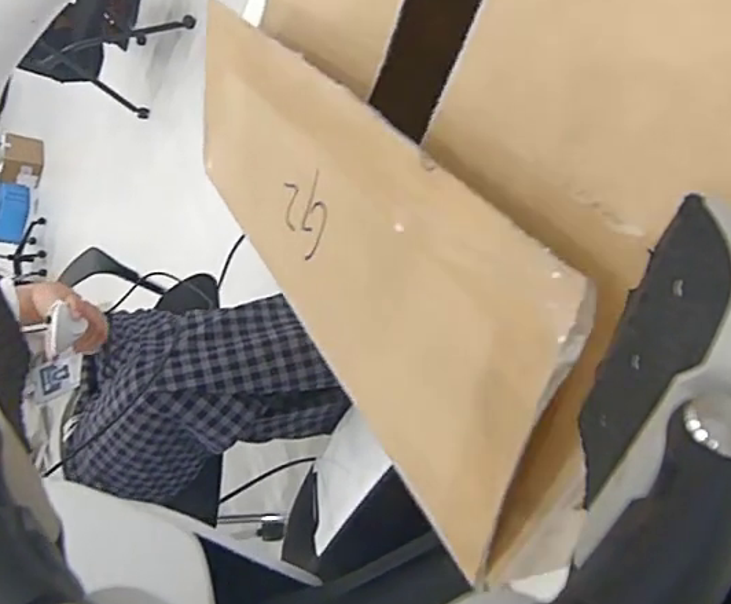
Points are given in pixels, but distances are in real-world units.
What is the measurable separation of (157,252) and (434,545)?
2.050 metres

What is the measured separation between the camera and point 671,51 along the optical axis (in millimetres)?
180

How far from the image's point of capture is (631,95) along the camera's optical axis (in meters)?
0.191

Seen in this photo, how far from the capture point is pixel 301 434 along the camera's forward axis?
102.1 centimetres

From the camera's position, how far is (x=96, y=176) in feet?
11.158

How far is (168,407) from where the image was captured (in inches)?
35.89

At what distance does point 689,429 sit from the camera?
0.248 feet

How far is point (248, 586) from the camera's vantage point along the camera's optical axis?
775 mm

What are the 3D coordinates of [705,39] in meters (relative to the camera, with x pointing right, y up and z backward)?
(0.093, 0.071, -0.172)

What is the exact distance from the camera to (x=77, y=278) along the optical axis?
48.34 inches

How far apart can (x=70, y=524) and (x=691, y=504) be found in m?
0.513

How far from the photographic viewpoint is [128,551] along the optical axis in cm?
51.7

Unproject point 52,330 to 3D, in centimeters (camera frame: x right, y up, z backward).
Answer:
(-53.8, -5.2, -111.5)

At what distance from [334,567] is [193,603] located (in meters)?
0.446

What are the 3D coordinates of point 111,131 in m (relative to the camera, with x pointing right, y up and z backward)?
(-1.325, 0.868, -3.265)

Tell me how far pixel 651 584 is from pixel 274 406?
2.958ft

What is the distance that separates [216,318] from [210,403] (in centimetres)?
12.3

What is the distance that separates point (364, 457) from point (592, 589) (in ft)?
2.815
